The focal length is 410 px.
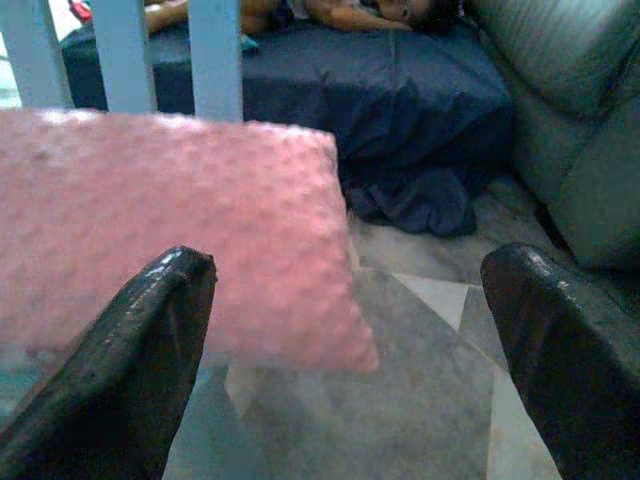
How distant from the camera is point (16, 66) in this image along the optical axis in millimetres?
386

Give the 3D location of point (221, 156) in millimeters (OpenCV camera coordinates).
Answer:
(-75, -63, 308)

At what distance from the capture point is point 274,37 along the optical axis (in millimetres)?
869

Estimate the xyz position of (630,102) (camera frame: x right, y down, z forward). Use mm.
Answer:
(455, -200, 589)

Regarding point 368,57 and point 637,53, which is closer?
point 637,53

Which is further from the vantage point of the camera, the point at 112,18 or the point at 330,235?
the point at 112,18

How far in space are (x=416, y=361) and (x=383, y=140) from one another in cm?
41.9

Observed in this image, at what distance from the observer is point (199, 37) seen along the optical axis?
36.5 centimetres

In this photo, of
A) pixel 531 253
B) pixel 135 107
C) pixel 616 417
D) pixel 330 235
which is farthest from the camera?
pixel 135 107

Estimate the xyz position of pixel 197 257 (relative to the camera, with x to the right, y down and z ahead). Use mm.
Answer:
(-28, 4, 92)

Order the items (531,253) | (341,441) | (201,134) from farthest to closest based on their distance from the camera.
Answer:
(341,441) > (201,134) > (531,253)

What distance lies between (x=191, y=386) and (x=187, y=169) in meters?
0.229

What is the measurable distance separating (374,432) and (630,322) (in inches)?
21.78

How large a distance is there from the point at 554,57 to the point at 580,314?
2.506ft

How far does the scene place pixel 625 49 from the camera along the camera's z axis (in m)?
0.565

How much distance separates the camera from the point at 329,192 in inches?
12.00

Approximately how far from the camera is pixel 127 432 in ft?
0.201

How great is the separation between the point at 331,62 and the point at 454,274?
1.565 feet

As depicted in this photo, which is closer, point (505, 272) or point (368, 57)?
point (505, 272)

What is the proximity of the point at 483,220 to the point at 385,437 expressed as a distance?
508 millimetres

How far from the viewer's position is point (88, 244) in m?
0.238

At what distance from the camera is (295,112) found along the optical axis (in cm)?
77.1

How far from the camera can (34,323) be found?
218mm
